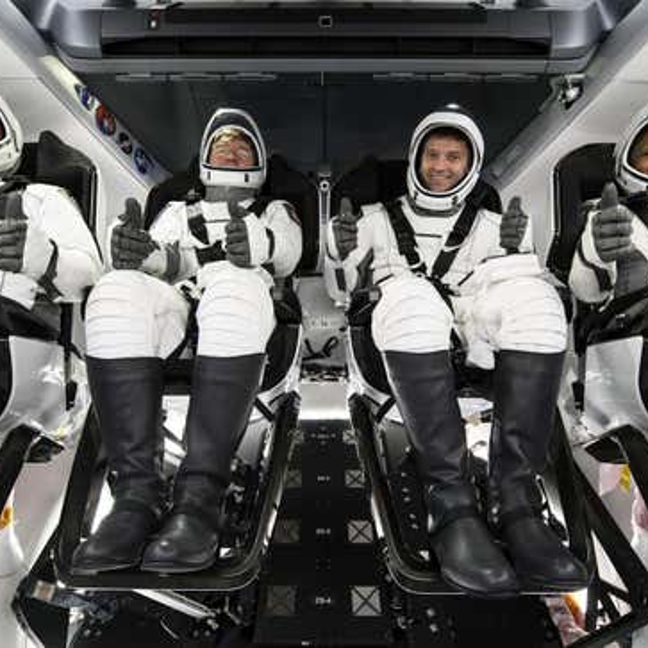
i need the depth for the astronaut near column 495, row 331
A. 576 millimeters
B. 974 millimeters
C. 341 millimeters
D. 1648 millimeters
D. 1648 millimeters
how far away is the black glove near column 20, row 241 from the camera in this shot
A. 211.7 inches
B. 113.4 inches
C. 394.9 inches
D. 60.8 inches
D. 60.8 inches
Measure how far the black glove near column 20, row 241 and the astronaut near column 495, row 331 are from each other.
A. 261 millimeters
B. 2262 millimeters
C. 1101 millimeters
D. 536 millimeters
C. 1101 millimeters
